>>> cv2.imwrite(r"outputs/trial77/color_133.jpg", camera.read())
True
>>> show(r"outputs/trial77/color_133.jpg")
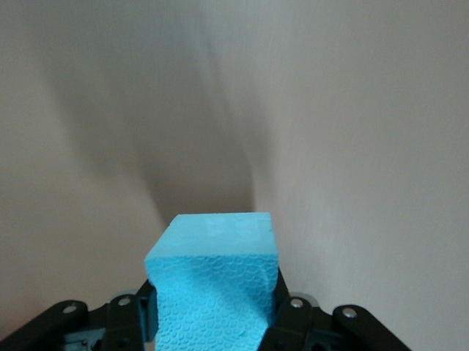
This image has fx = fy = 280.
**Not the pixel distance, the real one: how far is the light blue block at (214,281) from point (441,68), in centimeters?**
19.8cm

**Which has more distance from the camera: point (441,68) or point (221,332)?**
Point (441,68)

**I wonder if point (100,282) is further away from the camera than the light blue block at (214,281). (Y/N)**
Y

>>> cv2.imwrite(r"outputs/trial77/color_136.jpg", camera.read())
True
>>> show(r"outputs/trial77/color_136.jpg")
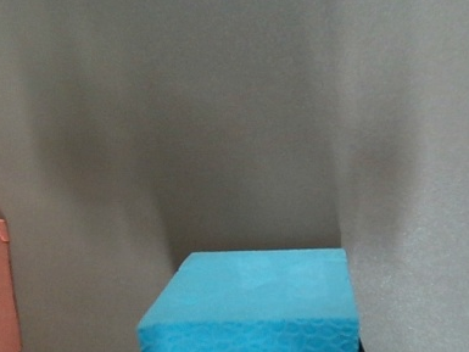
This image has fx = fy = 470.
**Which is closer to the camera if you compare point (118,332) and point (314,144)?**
Point (314,144)

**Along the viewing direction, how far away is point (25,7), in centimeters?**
18.6cm

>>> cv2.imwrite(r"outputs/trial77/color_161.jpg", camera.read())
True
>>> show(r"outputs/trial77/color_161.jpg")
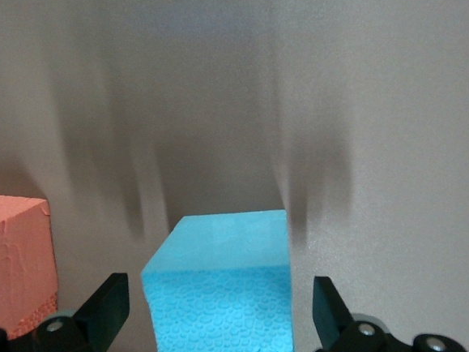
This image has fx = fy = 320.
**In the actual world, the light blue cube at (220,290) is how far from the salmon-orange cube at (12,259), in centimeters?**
12.2cm

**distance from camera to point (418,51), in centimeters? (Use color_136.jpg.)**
16.1cm

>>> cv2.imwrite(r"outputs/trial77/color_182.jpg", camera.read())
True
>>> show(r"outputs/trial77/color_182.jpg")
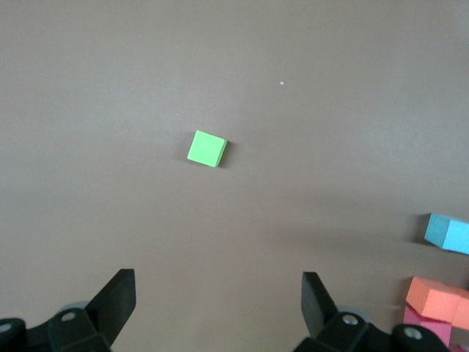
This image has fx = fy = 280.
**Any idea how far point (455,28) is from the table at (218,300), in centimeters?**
76.5cm

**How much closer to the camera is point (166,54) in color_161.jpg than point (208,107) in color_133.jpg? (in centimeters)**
3.6cm

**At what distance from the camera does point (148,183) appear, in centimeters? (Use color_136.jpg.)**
19.1cm

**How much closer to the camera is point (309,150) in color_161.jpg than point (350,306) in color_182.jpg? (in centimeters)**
47.8cm

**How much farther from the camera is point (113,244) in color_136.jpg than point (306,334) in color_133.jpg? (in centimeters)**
10.9cm

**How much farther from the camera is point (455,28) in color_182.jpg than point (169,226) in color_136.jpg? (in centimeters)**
37.5cm

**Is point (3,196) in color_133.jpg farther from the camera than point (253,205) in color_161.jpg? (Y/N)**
Y

